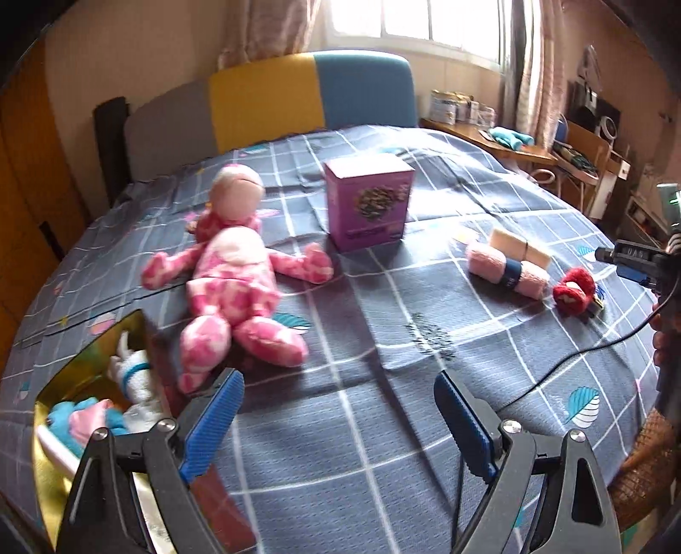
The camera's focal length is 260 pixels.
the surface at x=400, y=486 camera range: 16.3 centimetres.
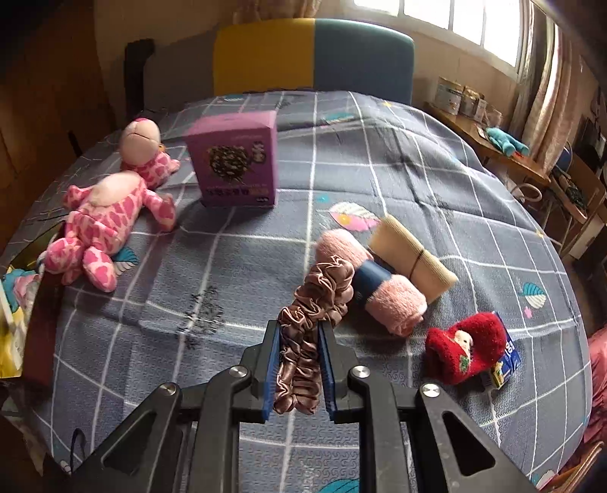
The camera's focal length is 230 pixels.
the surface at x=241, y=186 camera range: 27.5 centimetres.
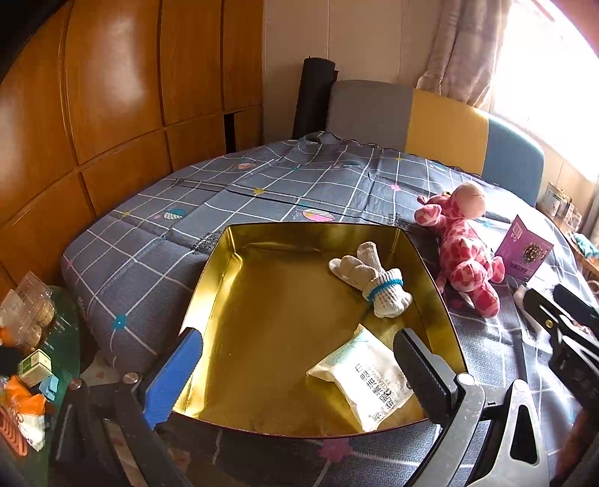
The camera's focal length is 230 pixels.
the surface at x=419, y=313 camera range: 26.2 centimetres.
